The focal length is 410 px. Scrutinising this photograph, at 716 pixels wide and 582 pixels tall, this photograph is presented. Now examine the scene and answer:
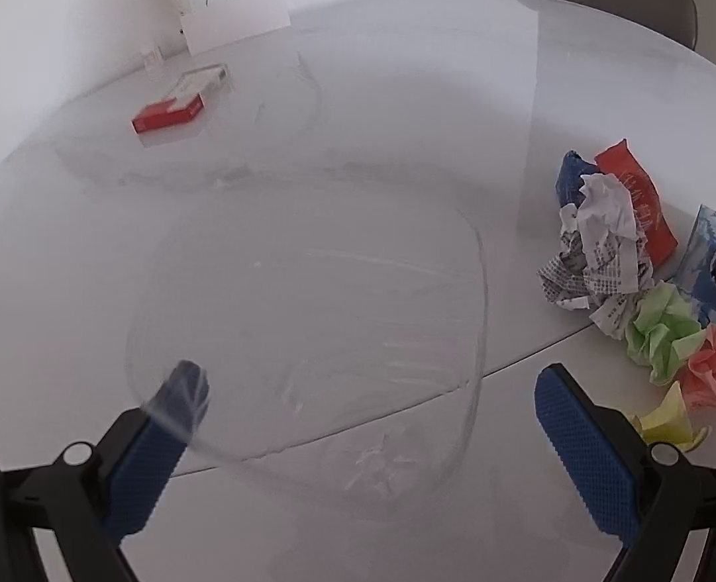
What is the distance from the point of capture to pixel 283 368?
18.1 centimetres

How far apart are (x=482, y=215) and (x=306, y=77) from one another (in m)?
0.294

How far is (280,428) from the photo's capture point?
0.163 meters

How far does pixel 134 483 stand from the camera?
69 mm

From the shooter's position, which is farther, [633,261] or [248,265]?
[248,265]

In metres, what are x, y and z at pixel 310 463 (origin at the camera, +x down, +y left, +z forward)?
(0.069, 0.019, 0.151)

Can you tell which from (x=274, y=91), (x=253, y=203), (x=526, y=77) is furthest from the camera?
(x=274, y=91)

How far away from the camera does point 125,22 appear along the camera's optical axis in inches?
21.49

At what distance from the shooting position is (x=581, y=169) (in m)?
0.201

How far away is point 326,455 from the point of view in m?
0.153

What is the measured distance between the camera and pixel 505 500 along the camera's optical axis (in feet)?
0.424

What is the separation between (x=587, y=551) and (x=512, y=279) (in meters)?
0.132

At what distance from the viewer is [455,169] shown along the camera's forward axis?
0.837 feet

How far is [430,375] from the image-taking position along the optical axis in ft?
0.552

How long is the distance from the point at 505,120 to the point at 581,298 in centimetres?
19.0

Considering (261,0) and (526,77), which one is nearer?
(526,77)

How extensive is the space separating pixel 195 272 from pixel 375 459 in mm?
151

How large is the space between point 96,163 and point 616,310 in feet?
1.574

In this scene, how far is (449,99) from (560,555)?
1.114 feet

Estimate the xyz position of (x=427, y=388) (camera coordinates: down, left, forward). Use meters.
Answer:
(0.041, -0.029, 0.165)

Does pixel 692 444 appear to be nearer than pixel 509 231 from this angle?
Yes

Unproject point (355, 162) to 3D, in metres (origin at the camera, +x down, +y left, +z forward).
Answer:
(-0.090, 0.002, 0.277)

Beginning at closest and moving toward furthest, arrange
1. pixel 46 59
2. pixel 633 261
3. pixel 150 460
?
1. pixel 150 460
2. pixel 633 261
3. pixel 46 59
